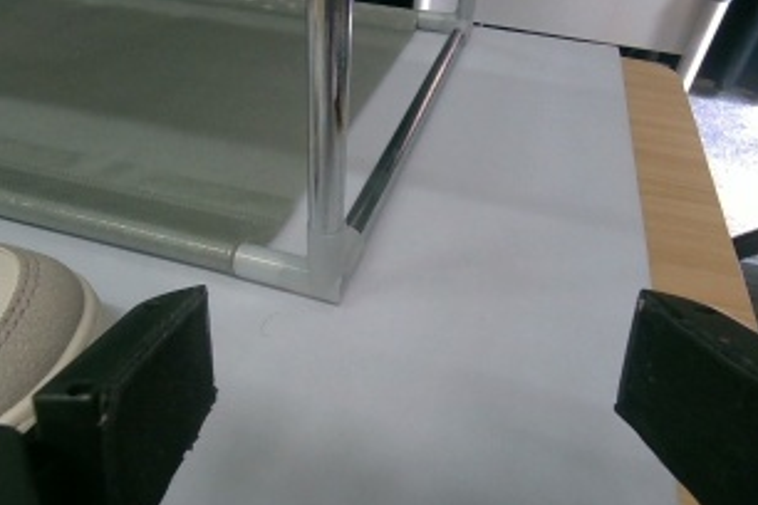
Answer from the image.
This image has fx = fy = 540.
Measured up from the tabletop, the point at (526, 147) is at 0 mm.
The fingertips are 40 mm off the tabletop.
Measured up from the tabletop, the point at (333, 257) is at 17 mm.
